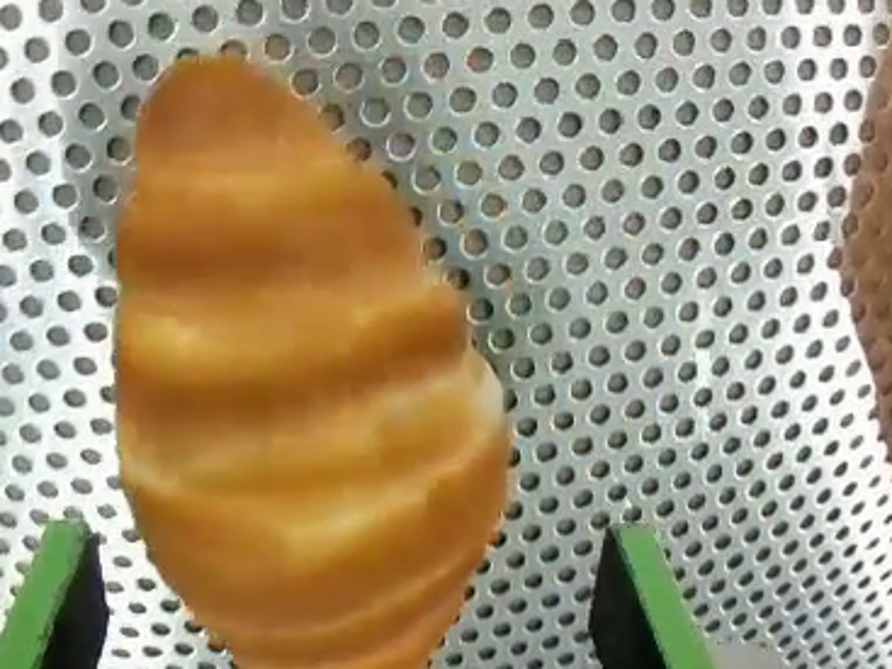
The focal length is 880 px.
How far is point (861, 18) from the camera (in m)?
0.158
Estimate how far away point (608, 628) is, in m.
0.121
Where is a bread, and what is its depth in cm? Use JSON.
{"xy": [314, 446], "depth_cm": 13.2}
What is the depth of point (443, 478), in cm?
13.9
